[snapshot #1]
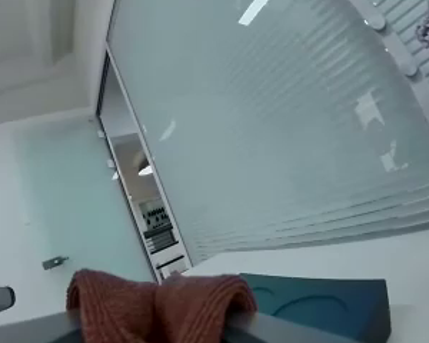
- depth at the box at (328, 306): 19 centimetres.
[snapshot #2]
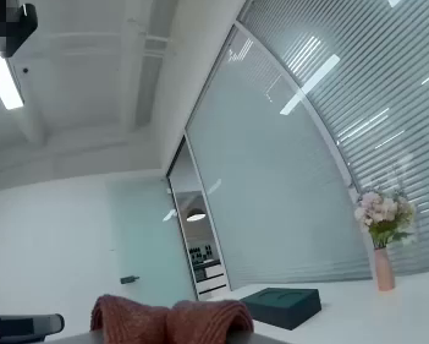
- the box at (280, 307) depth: 41 centimetres.
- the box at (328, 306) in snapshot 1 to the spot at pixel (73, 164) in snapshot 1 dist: 206 centimetres.
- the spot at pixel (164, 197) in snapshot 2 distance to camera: 241 centimetres.
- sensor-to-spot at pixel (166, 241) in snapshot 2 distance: 212 centimetres.
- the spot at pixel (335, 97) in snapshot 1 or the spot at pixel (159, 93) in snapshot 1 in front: The spot at pixel (335, 97) in snapshot 1.
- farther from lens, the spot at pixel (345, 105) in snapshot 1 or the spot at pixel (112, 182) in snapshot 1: The spot at pixel (112, 182) in snapshot 1.
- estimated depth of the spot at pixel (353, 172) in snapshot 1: 45 centimetres.
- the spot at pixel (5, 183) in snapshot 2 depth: 157 centimetres.
